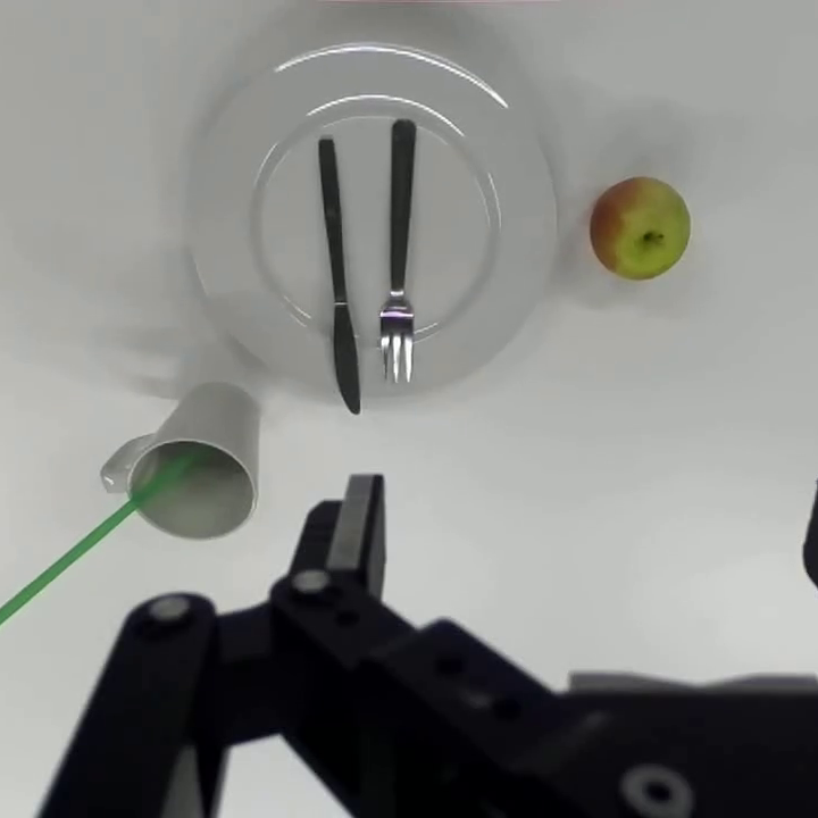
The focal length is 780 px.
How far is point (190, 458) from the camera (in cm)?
59.1
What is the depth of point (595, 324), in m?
0.609
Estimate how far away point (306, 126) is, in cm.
52.2
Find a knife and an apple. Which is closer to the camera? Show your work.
Knife: at (347, 361), depth ≈ 59.0 cm
Apple: at (640, 228), depth ≈ 51.6 cm
Compare the depths: 51.6 < 59.0
Closer to the camera: apple
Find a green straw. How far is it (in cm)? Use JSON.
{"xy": [181, 464], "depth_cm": 57.6}
